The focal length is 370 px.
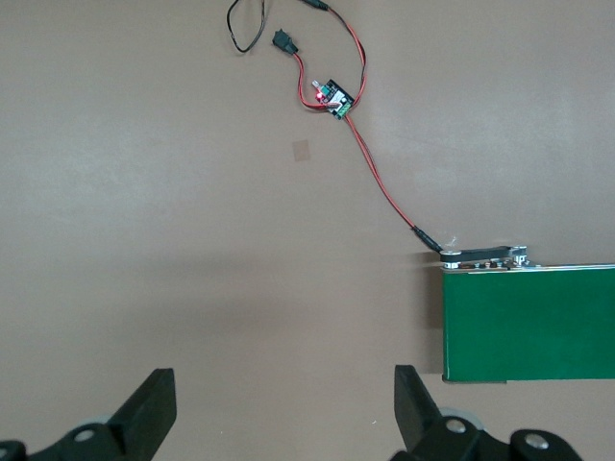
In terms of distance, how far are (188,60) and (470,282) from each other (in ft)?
1.672

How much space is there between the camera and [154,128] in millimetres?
565

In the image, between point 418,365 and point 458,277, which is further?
point 418,365

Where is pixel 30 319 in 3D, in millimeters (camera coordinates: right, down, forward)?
(-465, 141, 612)

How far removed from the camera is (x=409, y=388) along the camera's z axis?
128mm

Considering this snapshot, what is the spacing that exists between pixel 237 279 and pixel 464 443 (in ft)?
1.659

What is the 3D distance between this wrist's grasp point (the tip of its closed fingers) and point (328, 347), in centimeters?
43.2

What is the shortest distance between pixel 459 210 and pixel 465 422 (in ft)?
1.575

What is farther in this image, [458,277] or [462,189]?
[462,189]

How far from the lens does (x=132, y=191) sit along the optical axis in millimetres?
578

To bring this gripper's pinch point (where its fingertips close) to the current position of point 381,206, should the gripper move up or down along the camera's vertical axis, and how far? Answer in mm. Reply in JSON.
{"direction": "up", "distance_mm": 103}

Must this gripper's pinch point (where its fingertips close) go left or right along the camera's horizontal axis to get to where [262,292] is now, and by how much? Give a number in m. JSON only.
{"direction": "left", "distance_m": 0.064}

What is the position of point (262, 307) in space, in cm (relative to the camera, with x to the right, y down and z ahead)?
(-7.4, 11.4, 58.0)

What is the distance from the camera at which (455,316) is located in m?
0.493

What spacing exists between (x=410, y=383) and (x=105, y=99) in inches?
24.22

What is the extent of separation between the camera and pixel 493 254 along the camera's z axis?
50.3 cm

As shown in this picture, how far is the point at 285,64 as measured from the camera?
0.540m

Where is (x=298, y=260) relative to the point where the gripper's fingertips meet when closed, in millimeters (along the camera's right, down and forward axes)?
(-8, -22, 405)

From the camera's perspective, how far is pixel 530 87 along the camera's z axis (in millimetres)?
519

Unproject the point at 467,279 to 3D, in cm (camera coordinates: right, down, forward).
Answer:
(20.5, 5.8, 48.6)

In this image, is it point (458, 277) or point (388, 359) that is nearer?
point (458, 277)

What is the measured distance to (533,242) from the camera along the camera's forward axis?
21.23 inches

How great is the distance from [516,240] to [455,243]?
0.088m

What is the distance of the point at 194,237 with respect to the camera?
0.577m

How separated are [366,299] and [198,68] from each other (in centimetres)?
42.8
